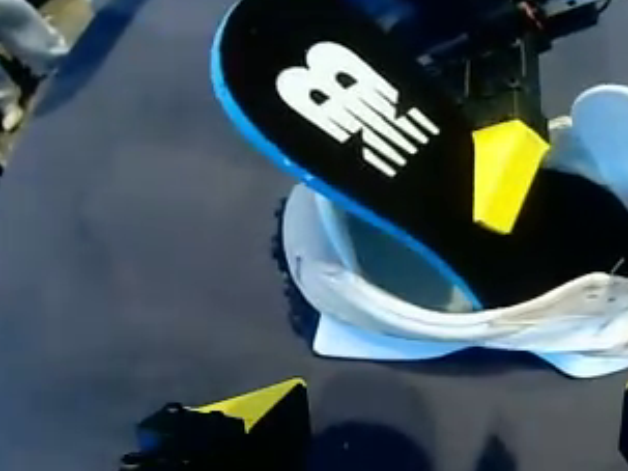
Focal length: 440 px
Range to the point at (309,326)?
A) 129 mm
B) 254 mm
B) 254 mm
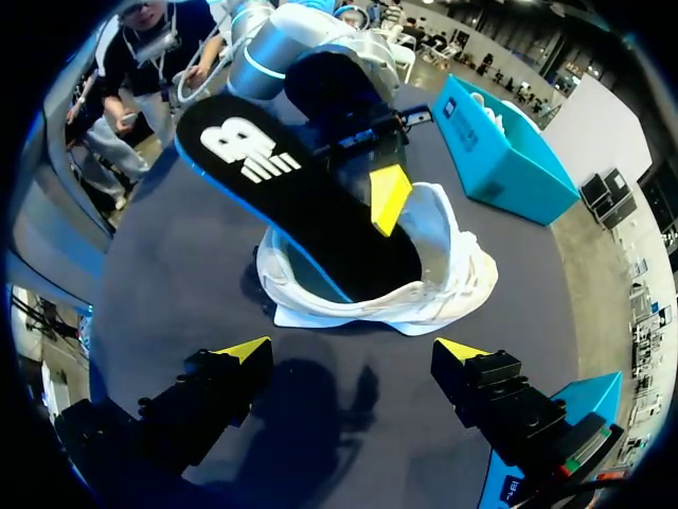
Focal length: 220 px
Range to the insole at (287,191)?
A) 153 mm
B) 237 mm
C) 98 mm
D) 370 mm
C) 98 mm
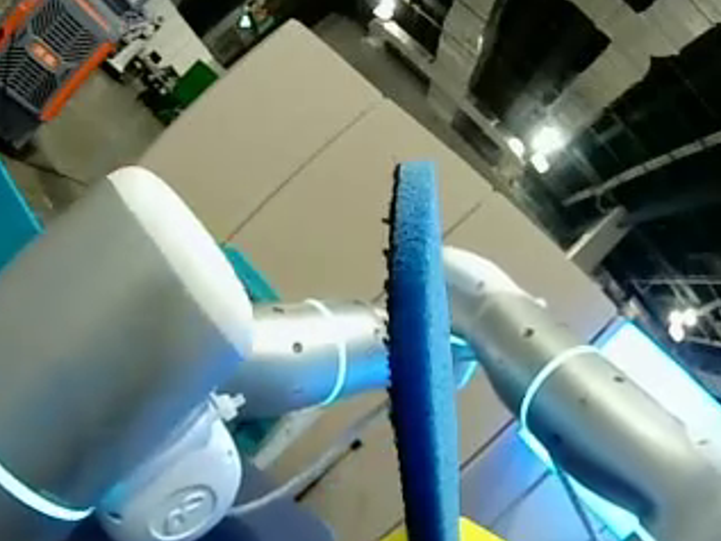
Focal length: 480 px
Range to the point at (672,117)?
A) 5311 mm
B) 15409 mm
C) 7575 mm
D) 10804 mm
A) 5311 mm
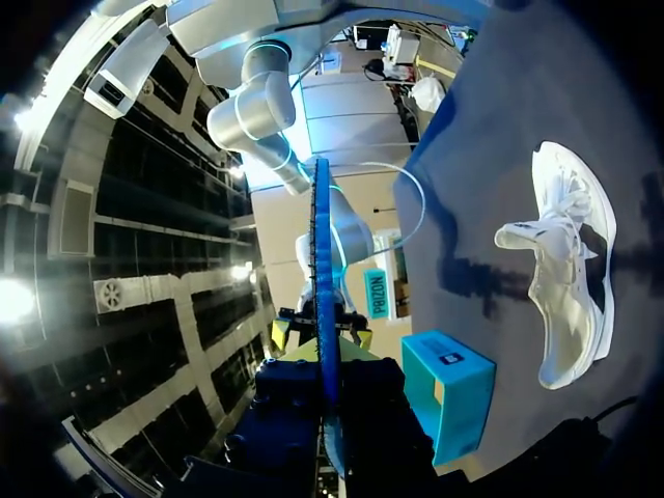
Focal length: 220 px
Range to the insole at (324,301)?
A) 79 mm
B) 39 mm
A) 79 mm
